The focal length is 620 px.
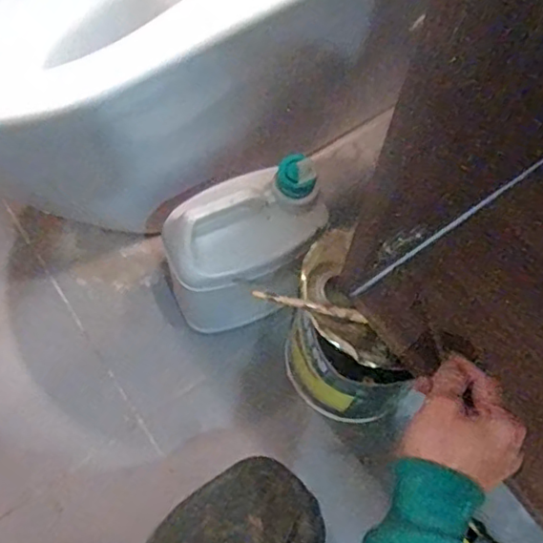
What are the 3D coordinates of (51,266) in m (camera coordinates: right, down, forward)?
(-0.291, -0.006, 0.807)

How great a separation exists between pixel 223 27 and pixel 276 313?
1.239ft

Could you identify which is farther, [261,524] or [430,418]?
[261,524]

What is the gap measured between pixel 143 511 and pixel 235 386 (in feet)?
0.57

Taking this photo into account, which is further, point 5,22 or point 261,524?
point 5,22

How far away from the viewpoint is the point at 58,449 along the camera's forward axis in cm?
73.0

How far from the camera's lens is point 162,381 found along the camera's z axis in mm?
763

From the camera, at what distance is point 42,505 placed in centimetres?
70.1

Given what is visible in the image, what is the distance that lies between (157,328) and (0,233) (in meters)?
0.26

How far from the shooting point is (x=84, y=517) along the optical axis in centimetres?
69.9

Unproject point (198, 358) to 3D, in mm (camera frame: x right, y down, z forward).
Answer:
(-92, 108, 771)

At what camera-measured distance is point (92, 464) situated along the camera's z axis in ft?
2.37

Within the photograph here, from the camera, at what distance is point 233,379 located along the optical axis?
0.76 meters

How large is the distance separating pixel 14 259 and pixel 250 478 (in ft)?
1.43

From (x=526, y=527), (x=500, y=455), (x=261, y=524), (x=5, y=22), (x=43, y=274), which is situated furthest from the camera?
(x=43, y=274)

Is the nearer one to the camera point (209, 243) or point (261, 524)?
point (261, 524)

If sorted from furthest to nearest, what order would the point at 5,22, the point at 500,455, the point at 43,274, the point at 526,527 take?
1. the point at 43,274
2. the point at 526,527
3. the point at 5,22
4. the point at 500,455

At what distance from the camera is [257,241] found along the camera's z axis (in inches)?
25.11

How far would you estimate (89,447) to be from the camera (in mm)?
730

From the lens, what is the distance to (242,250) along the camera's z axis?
0.63 meters

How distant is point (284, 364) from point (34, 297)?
1.103ft

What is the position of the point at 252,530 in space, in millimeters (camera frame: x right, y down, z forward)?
(-17, 228, 556)

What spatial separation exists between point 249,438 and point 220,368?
0.09 meters
